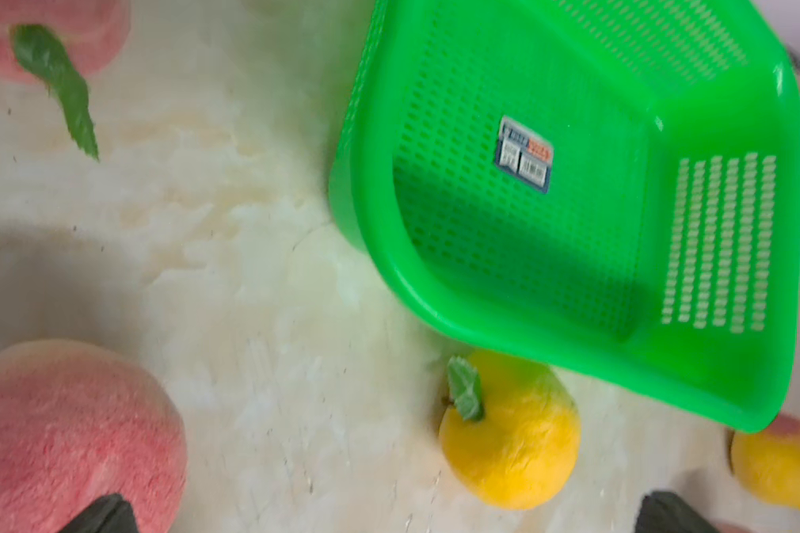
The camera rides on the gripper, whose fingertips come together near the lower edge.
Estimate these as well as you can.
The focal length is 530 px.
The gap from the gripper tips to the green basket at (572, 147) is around 34 cm.
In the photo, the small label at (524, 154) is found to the right of the gripper.
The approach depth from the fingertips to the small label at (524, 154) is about 28 cm.
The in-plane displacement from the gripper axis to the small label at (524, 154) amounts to 10 cm to the right and 3 cm down.
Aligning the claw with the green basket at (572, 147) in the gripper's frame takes 14 cm to the right and 4 cm down.
